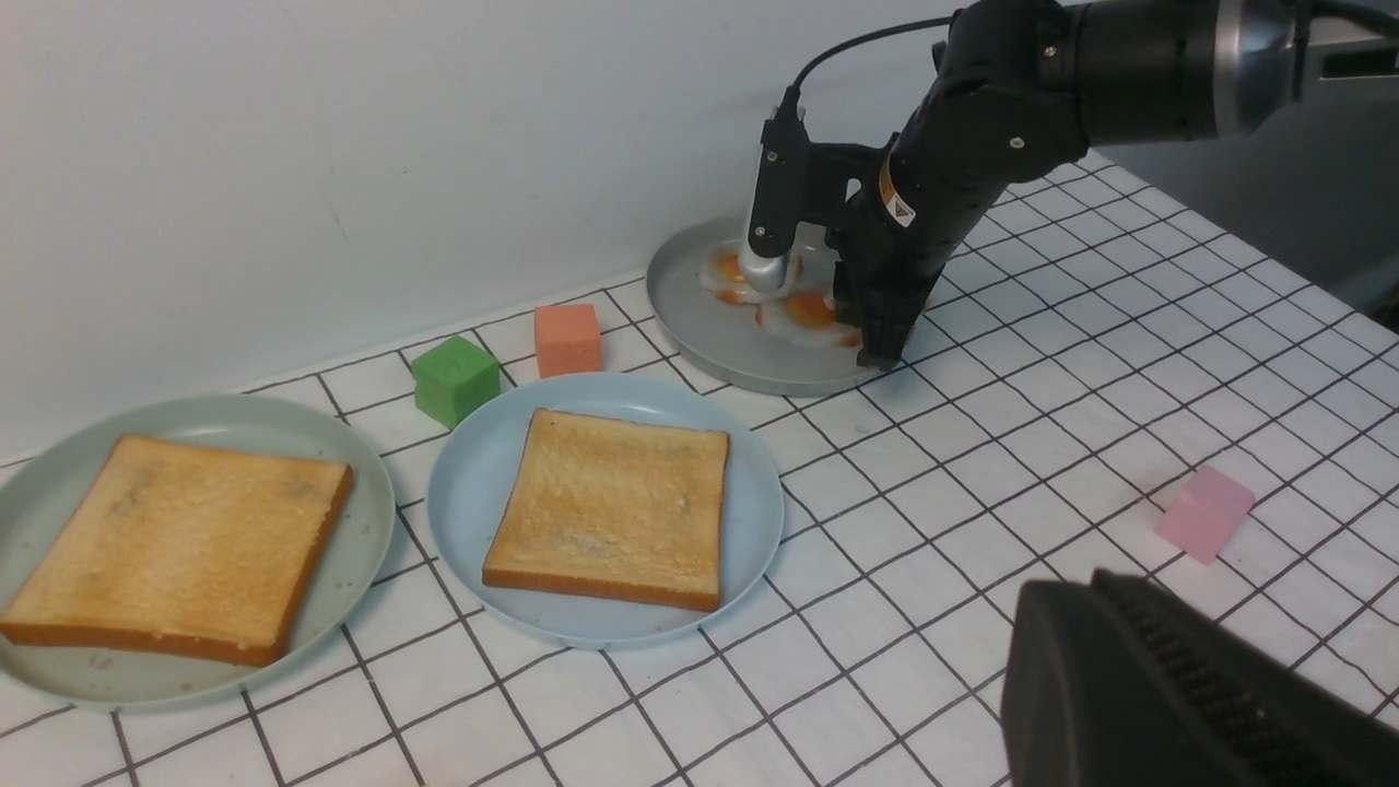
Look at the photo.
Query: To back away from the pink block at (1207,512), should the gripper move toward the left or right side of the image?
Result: left
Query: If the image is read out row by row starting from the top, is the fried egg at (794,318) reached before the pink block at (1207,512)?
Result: yes
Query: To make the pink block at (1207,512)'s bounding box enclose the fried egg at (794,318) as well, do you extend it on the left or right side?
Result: left
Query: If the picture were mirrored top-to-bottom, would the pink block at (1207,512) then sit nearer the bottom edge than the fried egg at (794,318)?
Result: no
